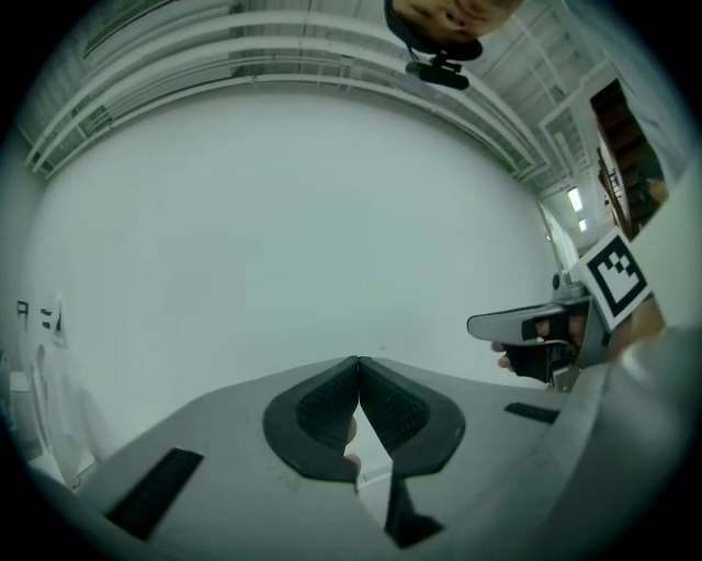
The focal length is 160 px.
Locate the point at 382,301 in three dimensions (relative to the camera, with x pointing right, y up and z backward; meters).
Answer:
(0.091, -0.067, -0.483)

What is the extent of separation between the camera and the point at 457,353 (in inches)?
20.08

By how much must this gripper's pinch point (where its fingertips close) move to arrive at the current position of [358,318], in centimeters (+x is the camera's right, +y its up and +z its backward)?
(1.0, -5.6, -34.5)

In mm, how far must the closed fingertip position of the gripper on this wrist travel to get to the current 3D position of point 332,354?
344

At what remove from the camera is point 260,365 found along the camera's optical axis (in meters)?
0.36

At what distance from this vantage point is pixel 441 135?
0.89 m

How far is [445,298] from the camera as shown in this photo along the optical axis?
21.46 inches

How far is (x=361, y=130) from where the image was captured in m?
0.67

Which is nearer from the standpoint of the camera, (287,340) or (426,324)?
(287,340)

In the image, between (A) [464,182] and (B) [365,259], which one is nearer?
(B) [365,259]

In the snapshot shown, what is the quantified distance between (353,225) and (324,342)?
36.6 centimetres

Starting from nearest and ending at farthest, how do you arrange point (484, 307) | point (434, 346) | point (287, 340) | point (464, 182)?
point (287, 340)
point (434, 346)
point (484, 307)
point (464, 182)

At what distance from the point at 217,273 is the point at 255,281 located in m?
0.11

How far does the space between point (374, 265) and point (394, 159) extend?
1.827 feet

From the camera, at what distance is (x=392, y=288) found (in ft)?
1.64

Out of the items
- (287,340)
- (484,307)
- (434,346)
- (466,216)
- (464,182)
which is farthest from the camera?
(464,182)

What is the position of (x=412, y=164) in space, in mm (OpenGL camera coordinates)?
(299, 559, -687)

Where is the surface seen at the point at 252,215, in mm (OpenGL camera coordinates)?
(-302, 196, -445)

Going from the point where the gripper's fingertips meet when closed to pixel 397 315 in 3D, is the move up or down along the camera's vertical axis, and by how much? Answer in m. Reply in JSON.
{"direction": "down", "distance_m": 0.055}

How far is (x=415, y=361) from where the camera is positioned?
1.527ft

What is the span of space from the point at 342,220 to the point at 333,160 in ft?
0.95

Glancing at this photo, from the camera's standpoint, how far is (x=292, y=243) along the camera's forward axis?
1.498 feet

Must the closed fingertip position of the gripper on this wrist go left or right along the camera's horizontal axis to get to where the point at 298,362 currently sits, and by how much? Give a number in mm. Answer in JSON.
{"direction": "left", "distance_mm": 143}

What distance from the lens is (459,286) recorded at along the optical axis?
0.57m

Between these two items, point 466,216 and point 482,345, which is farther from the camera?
point 466,216

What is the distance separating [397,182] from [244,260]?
0.64m

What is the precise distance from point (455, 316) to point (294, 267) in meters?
0.57
